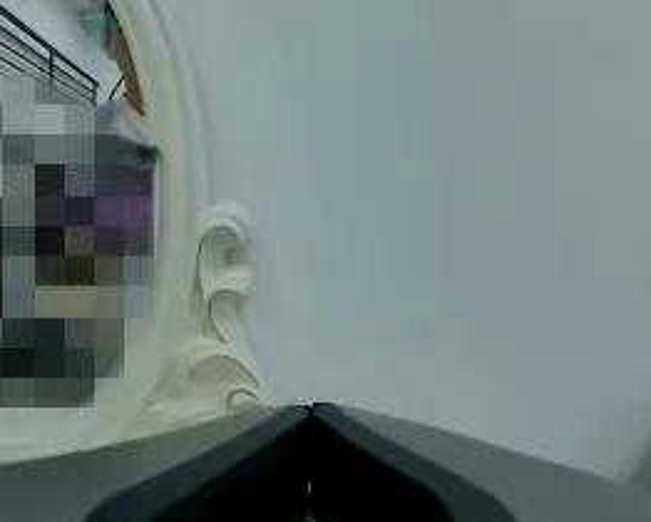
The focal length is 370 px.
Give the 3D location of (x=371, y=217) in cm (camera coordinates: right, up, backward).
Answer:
(4.8, 4.5, -38.9)

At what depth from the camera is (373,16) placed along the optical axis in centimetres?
35.1

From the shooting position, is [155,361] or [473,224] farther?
[473,224]

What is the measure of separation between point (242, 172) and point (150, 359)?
0.21 metres

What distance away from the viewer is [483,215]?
41.7 centimetres

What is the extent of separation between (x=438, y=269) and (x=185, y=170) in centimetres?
28.8

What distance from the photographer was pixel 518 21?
0.39 m

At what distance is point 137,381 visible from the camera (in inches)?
13.79

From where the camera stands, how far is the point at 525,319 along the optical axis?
458 millimetres

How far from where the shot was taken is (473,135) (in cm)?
39.7

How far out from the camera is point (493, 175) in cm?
41.1

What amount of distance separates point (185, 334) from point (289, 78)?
0.28 m

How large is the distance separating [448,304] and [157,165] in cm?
34.6

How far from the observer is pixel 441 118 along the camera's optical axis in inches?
15.16

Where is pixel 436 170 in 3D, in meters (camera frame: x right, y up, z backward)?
(0.121, 0.098, -0.394)

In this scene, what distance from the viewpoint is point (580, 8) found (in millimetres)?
409

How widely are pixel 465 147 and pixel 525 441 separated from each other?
1.443ft

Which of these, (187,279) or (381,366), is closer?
(187,279)

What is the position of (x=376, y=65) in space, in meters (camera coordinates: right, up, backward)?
(0.054, 0.204, -0.361)

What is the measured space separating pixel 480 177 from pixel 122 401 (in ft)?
1.51

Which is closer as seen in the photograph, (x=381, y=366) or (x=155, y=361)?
(x=155, y=361)
